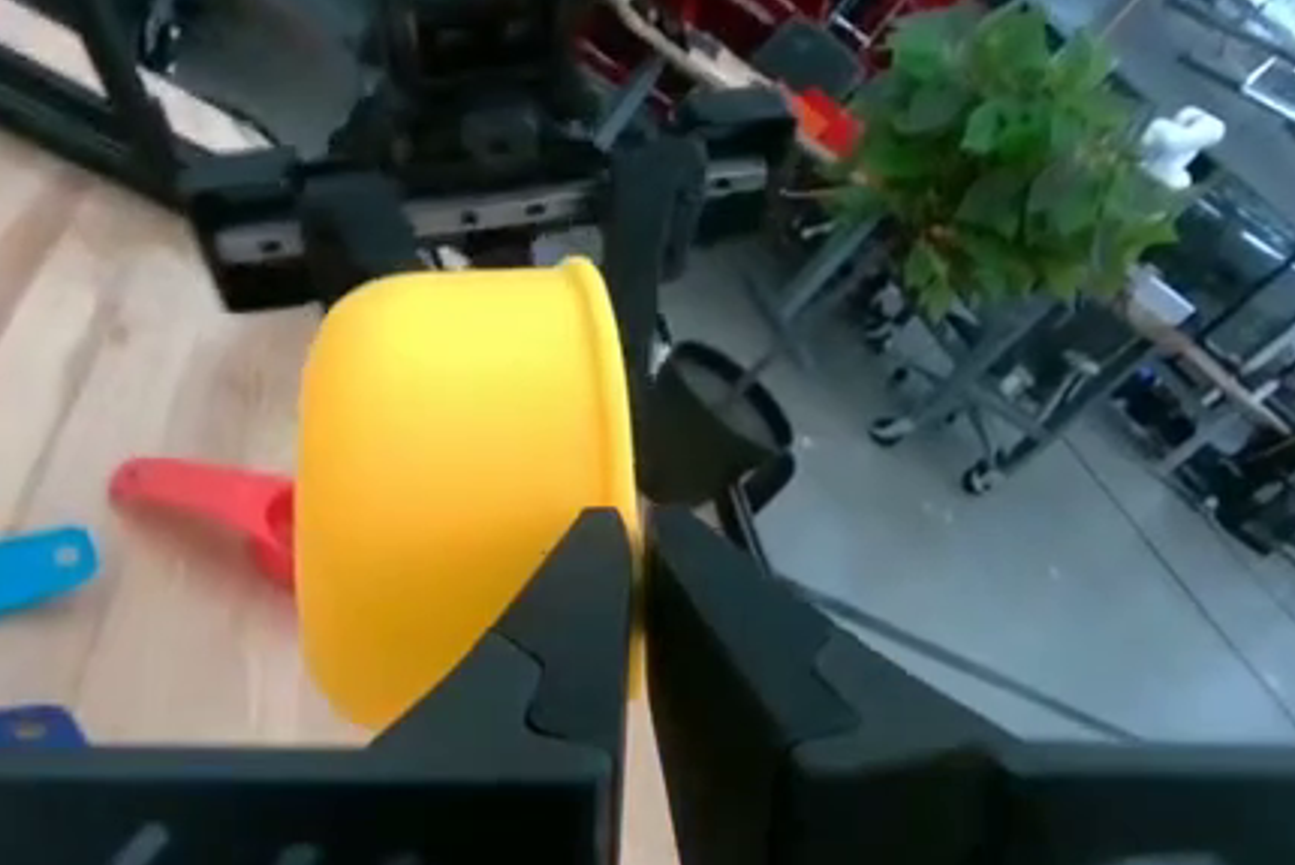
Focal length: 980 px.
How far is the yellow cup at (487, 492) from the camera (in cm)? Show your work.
Actual size ≈ 4.0 cm
Opposite edges: (295, 509), (634, 480)
Size in pixels = √((634 − 295)² + (509 − 480)²) = 340 px
Distance = focal length × actual size / size in pixels = 980 × 4.0 / 340 = 11.5 cm
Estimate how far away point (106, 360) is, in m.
0.532
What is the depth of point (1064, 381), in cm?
381.6
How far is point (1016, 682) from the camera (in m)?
2.829
